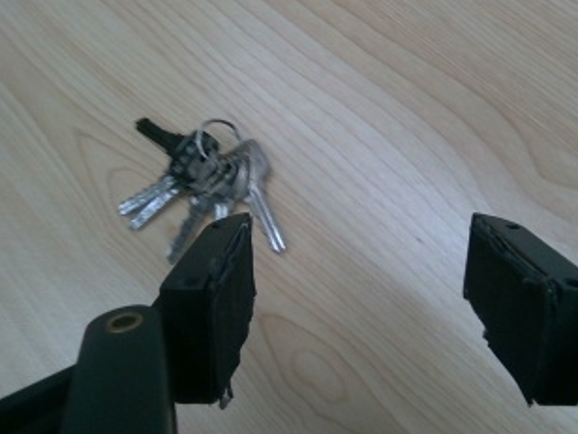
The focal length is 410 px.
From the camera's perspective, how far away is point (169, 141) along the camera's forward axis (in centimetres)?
19.1

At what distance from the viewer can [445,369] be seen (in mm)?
148

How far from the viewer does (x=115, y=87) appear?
0.209m

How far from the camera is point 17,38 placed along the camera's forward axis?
0.752 feet

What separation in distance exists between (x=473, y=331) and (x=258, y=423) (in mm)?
90

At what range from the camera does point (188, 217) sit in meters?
0.183

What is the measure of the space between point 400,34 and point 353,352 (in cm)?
14.2

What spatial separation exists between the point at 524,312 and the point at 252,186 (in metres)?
0.125

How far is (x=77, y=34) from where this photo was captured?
22.2 centimetres

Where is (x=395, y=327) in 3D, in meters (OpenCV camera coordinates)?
(0.041, 0.043, 0.155)

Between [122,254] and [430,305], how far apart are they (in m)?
0.133

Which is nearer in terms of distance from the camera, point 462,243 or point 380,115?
point 462,243

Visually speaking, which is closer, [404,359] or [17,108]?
[404,359]

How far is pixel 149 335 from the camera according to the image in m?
0.066

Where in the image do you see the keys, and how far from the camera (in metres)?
[201, 183], 0.179 metres

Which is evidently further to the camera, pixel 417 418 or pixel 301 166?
pixel 301 166

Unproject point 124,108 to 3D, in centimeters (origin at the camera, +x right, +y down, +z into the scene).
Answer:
(-7.9, -5.3, 20.5)

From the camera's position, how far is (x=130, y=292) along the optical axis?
0.593 ft
